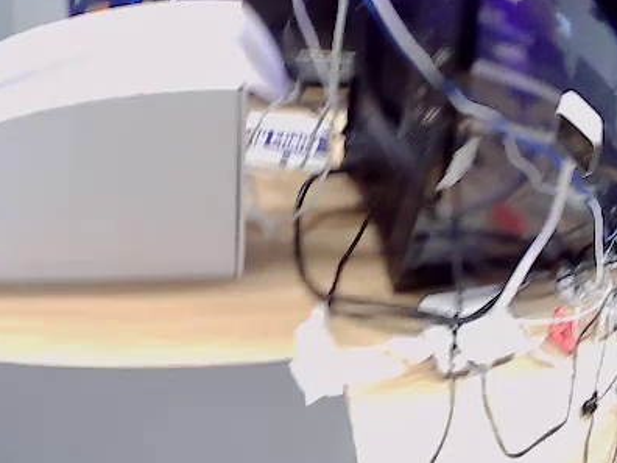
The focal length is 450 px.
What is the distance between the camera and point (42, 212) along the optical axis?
32.0 cm

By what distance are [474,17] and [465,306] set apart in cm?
28.0

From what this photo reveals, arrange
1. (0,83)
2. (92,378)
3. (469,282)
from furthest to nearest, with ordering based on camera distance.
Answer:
(469,282)
(92,378)
(0,83)

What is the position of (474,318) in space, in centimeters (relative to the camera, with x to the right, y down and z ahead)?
(16.5, 8.0, 38.5)

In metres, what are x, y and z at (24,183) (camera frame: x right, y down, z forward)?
(-0.229, -0.045, 0.295)

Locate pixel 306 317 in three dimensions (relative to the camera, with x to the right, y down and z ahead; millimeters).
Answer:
(-2, 76, 394)

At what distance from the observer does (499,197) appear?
0.356 m

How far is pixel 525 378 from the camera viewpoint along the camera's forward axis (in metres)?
0.353

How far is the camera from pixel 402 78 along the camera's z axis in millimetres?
341

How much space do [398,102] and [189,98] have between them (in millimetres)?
182

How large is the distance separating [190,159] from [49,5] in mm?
4239

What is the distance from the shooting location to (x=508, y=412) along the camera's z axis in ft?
1.062

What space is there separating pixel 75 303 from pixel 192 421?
17.0 centimetres

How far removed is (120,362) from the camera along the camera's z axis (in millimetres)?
333

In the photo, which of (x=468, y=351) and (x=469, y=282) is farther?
(x=469, y=282)

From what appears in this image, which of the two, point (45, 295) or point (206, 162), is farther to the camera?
point (45, 295)

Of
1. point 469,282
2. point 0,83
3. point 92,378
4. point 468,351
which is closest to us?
point 0,83

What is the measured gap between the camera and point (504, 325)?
1.257 ft

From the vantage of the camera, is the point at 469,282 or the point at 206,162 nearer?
the point at 206,162

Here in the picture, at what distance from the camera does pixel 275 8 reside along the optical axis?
1.207 feet

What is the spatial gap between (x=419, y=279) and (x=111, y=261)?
294mm

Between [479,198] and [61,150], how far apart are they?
344 millimetres

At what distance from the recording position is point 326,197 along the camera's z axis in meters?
0.522
